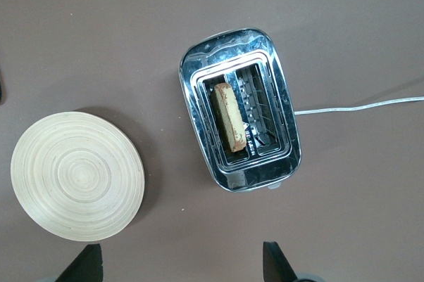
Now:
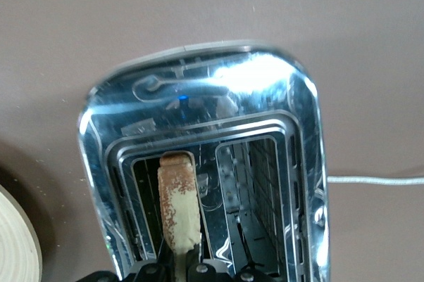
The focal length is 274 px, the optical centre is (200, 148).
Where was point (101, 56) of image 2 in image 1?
[169, 55]
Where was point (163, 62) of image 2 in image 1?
[210, 39]
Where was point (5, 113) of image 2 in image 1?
[119, 94]
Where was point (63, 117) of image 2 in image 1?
[150, 92]
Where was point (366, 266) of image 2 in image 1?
[350, 171]
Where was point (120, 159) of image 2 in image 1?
[198, 80]
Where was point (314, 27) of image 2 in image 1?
[285, 22]
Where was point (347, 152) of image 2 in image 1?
[320, 93]
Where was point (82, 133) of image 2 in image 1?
[182, 72]
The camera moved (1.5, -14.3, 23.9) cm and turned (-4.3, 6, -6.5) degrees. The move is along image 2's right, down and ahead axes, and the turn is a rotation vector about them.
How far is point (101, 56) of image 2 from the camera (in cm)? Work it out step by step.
Match in image 1: (169, 55)
Lens distortion: small
Corrected for the turn = (169, 55) rotated by (4.3, -6, 6.5) degrees = (151, 25)
Parallax in x = 151 - 101 = 50 px
Pixels from centre = 151 - 200 = -49 px
Depth = (focal length × move right - pixels from centre × move ahead) / parallax = (274 × 1.5 - (-49) × 23.9) / 50 = (411 - (-1171.1)) / 50 = 1582.1 / 50 = 31.6 cm
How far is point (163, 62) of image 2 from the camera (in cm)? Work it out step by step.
Match in image 1: (210, 39)
Lens distortion: small
Corrected for the turn = (210, 39) rotated by (4.3, -6, 6.5) degrees = (195, 15)
Parallax in y = 15 - 62 = -47 px
Pixels from centre = 15 - 148 = -133 px
Depth = (focal length × move down - pixels from centre × move ahead) / parallax = (274 × (-14.3) - (-133) × 23.9) / (-47) = (-3918.2 - (-3178.7)) / (-47) = -739.5 / (-47) = 15.7 cm
